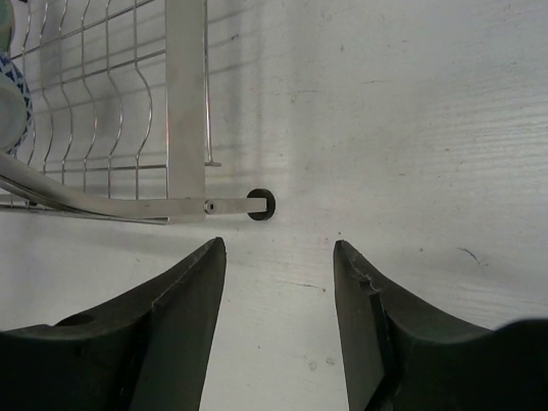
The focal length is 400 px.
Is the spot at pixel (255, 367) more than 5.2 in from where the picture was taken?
Yes
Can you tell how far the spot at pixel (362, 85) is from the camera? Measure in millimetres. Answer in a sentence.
The camera is separated from the spot at pixel (362, 85) by 246 mm.
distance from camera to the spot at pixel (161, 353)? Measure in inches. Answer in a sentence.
Seen from the camera, the spot at pixel (161, 353) lies at a depth of 3.2 in.
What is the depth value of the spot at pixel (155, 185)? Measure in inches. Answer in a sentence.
Measured from the camera, the spot at pixel (155, 185) is 14.8 in away.
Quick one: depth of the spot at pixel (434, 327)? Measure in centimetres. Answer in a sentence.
The z-distance from the camera to the spot at pixel (434, 327) is 7.0 cm.
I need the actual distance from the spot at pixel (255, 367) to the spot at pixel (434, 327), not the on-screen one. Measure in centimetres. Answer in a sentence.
Between the spot at pixel (255, 367) and the spot at pixel (434, 327), the distance is 26.3 cm.
